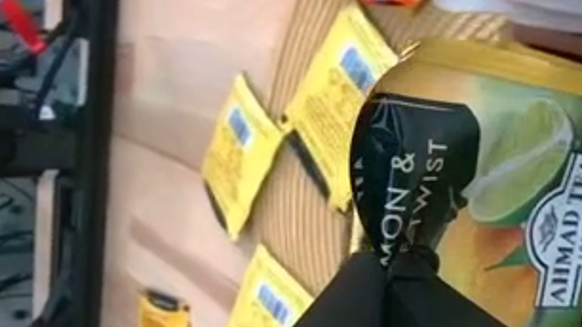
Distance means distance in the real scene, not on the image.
how far pixel [438, 238] from pixel [261, 253]

roughly 21.8 centimeters

From pixel [149, 265], how far is the green tea bag at [527, 187]?

roughly 36.6 centimeters

Need the closer of the green tea bag at [527, 187] and pixel [261, 253] to the camera.

the green tea bag at [527, 187]

Depth order question: does pixel [581, 82] come after pixel [149, 265] going away from the camera? True or false?

false

depth check: pixel [118, 99] vs pixel [179, 322], which is farther

pixel [118, 99]

does pixel [438, 238] sit closer to the lens than pixel [29, 18] does
True or false?

true

What is the direct line distance between pixel [179, 322] and pixel [581, 82]?

roughly 33.5 centimeters

